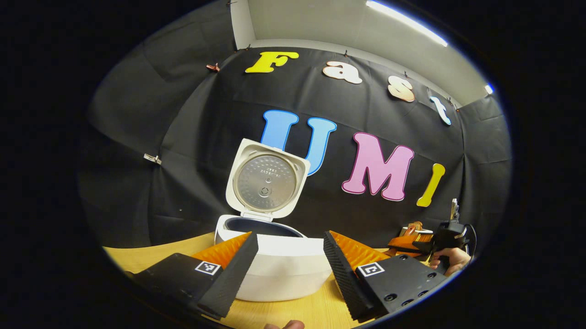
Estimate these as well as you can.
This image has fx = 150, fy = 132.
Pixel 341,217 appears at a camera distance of 0.607 m.
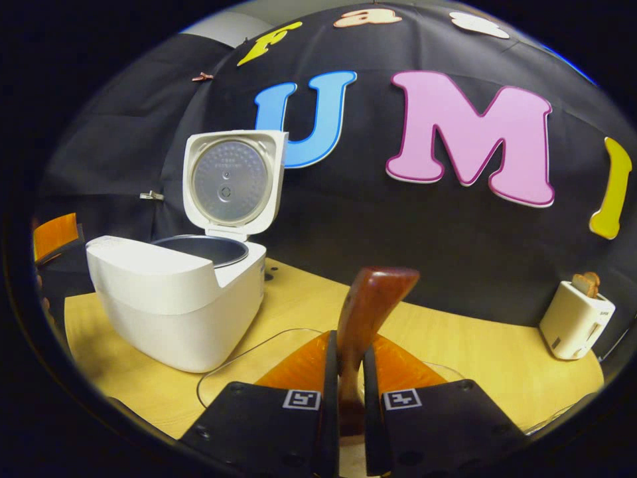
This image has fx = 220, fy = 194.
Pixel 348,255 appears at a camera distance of 0.543 m.
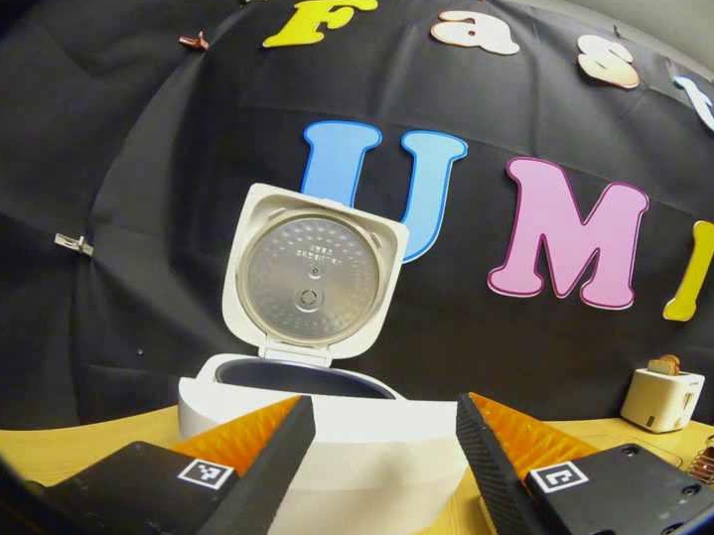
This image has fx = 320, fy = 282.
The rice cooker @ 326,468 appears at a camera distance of 0.160 m.
